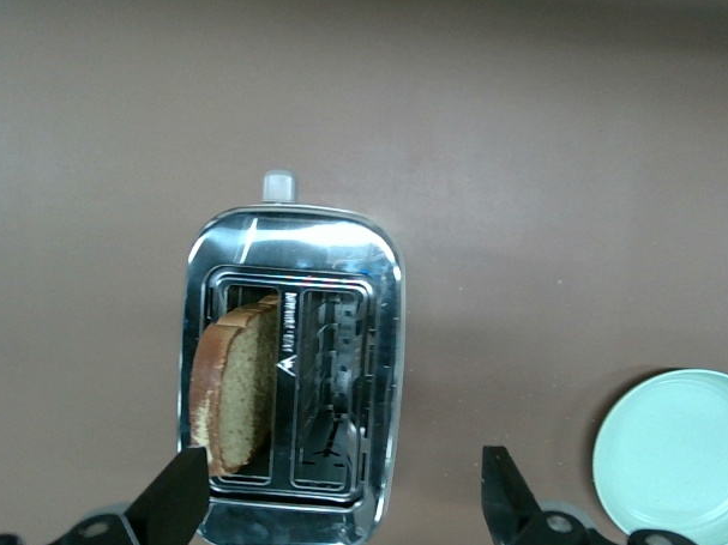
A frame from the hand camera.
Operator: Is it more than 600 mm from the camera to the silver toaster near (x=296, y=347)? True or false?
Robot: false
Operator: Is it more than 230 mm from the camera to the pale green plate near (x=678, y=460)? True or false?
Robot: true
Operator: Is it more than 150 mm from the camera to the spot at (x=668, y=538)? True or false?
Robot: false
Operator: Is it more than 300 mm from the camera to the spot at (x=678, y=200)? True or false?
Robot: true
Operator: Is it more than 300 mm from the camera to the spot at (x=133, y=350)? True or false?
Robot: true
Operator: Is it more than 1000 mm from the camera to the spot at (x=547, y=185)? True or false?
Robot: false
